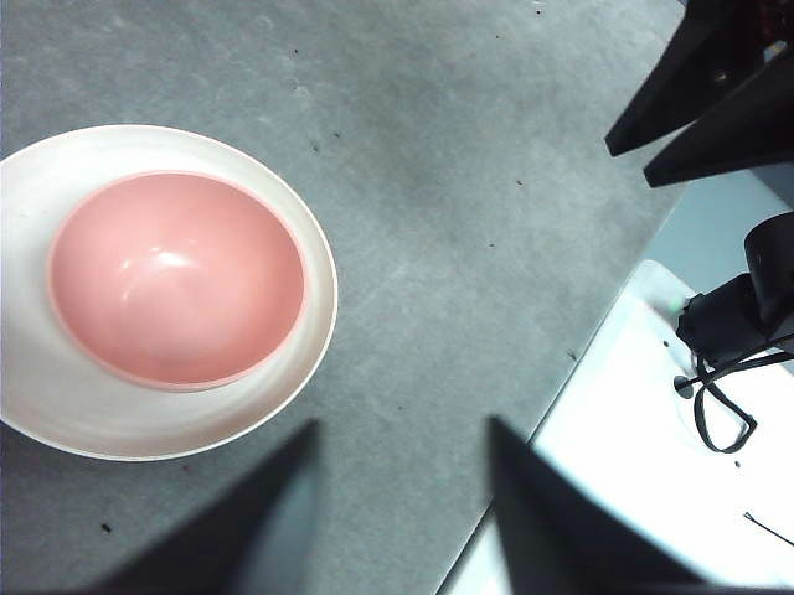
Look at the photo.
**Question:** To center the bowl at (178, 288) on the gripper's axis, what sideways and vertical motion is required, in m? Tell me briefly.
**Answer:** You'd move 0.133m left and 0.038m down.

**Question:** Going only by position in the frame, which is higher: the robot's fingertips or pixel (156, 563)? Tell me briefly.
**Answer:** In the frame, the robot's fingertips appear higher than pixel (156, 563).

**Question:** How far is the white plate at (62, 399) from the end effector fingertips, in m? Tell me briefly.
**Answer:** Distance is 0.186m.

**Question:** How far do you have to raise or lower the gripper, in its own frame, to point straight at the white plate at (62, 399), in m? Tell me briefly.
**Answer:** It's 0.052m down.

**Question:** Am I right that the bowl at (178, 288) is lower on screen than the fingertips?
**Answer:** No.

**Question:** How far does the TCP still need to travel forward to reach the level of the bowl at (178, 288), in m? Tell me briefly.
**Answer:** 0.204m more.

